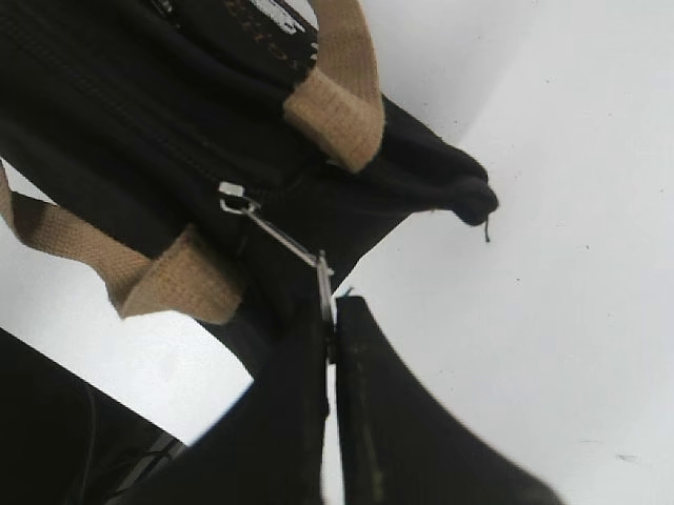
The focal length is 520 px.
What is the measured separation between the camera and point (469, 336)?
0.33m

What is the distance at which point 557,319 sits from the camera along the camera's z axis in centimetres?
33.0

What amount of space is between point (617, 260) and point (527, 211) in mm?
65

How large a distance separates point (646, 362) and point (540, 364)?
68 millimetres

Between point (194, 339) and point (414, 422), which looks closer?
point (414, 422)

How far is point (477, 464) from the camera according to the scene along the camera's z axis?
0.06 metres

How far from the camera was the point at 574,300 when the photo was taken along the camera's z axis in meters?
0.33

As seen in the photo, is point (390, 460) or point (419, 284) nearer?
point (390, 460)

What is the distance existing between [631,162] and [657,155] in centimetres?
1.6

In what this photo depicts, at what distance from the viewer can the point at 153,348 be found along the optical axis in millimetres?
332

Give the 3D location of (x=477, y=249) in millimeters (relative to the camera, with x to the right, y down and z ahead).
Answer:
(86, 10, 321)

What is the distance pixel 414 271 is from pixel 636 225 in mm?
138

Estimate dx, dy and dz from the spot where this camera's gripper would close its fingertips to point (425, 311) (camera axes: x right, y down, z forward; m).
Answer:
(0.056, 0.025, 0.207)

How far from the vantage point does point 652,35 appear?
0.973 ft

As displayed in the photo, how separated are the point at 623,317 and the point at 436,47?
0.673 feet

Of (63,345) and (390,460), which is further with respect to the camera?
(63,345)

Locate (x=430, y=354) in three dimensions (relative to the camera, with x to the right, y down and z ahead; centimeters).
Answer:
(5.9, 7.8, 33.4)

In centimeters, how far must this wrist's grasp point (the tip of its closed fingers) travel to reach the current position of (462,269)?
21.7

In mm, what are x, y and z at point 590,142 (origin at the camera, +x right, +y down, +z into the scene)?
(149, -54, 308)

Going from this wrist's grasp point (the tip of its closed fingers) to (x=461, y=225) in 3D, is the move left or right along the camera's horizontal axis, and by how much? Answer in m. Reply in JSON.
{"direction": "right", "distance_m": 0.076}

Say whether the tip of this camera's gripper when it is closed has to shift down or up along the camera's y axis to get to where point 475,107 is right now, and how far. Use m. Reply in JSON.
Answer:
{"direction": "up", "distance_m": 0.099}

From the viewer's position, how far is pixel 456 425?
7.2 cm

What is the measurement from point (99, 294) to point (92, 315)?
0.049 ft

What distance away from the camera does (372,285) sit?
32.5 centimetres

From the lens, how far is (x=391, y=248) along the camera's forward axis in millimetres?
321
